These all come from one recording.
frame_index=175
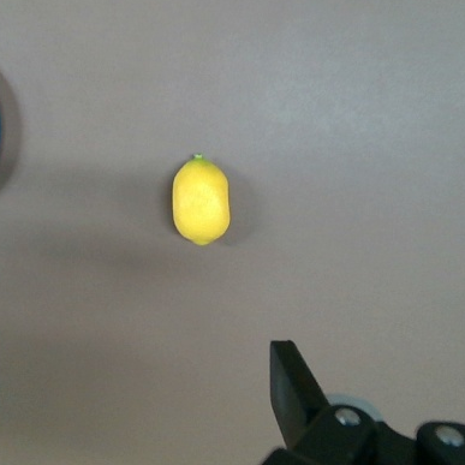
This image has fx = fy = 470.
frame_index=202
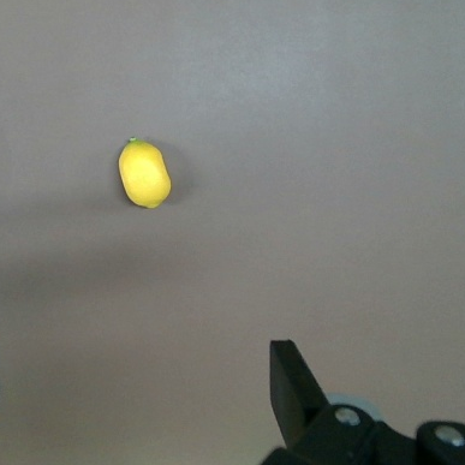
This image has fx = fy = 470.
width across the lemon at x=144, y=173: 0.059 metres
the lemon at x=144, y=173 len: 0.093 metres
